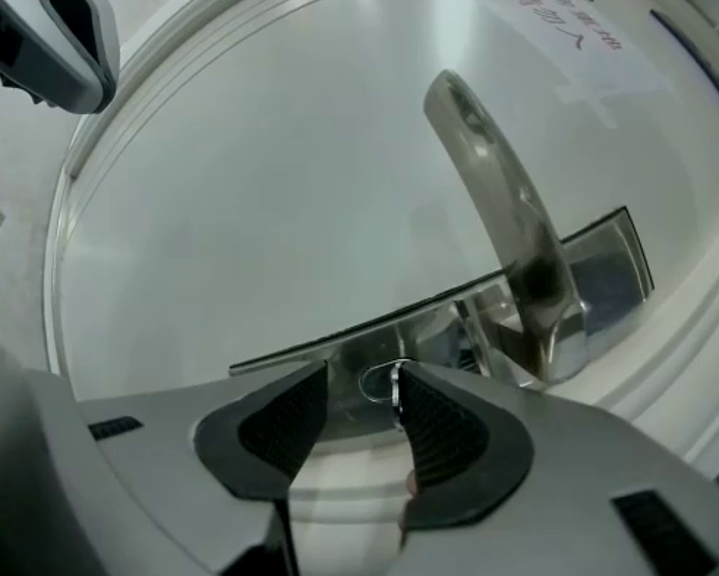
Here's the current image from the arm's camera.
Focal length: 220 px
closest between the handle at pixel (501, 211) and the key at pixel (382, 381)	The handle
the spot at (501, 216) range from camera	0.064 metres
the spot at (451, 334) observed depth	0.118 metres
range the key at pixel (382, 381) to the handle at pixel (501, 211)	0.108 metres
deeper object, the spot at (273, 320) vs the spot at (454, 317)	The spot at (273, 320)
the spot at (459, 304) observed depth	0.118 metres
